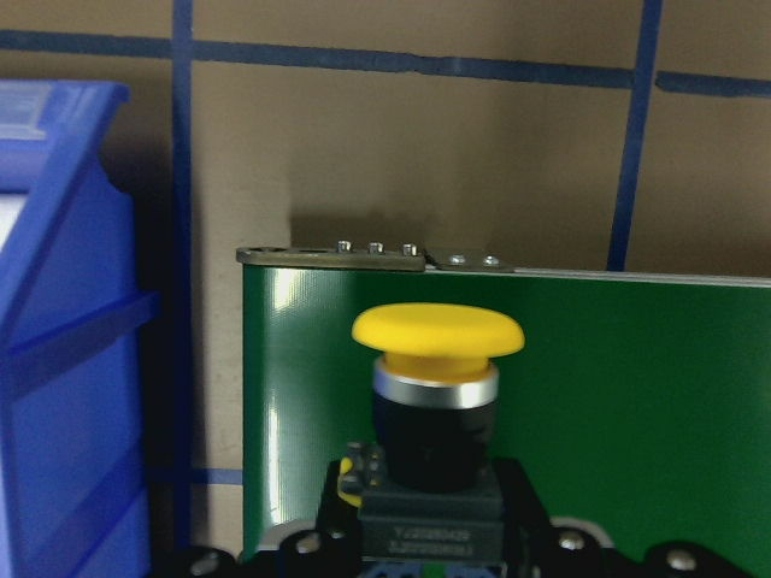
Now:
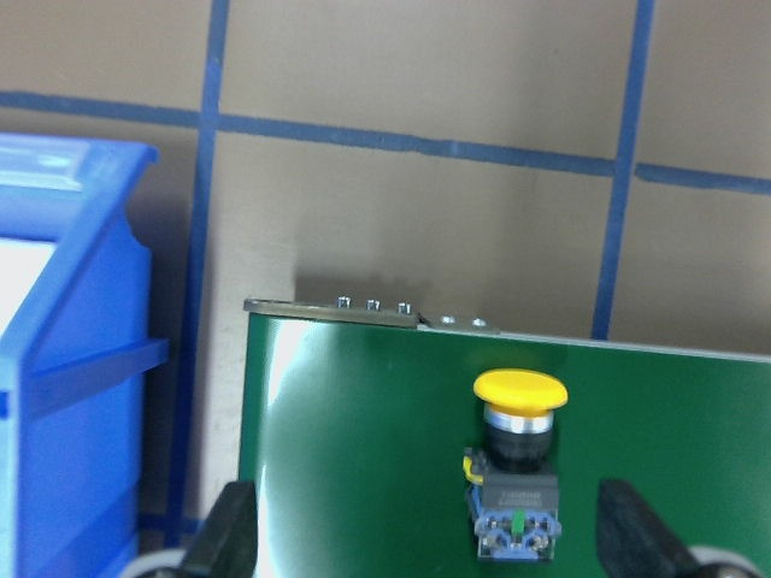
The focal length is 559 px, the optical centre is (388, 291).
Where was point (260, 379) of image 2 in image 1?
[261, 332]
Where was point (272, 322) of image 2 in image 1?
[268, 272]
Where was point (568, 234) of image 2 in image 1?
[582, 156]
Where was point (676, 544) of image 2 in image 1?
on the gripper
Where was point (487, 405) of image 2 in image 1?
moved
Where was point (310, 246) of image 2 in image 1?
[303, 184]
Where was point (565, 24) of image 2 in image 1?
out of view
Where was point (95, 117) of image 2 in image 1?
[55, 51]
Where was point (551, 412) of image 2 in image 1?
moved
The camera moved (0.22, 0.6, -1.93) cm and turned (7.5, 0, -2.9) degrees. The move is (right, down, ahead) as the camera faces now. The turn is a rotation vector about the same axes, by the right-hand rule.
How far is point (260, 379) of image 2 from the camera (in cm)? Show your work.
Same point in image 1: (261, 332)
Lens distortion: small
With the camera's turn undone = (261, 332) rotated by (-7.5, 0, 2.9) degrees = (255, 400)
Disparity in y = 400 − 379 = 21 px
Pixels from centre = 400 − 291 = 109 px
Depth = (focal length × move down − pixels from centre × move ahead) ÷ disparity = (559 × 0.6 − 109 × (-1.93)) ÷ 21 = (335.4 − (-210.37)) ÷ 21 = 545.77 ÷ 21 = 26.0 cm
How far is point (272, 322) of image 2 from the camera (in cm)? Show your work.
Same point in image 1: (268, 272)
Lens distortion: small
With the camera's turn undone = (268, 272) rotated by (-7.5, 0, 2.9) degrees = (267, 339)
Disparity in y = 339 − 322 = 17 px
Pixels from centre = 339 − 291 = 48 px
Depth = (focal length × move down − pixels from centre × move ahead) ÷ disparity = (559 × 0.6 − 48 × (-1.93)) ÷ 17 = (335.4 − (-92.64)) ÷ 17 = 428.04 ÷ 17 = 25.2 cm
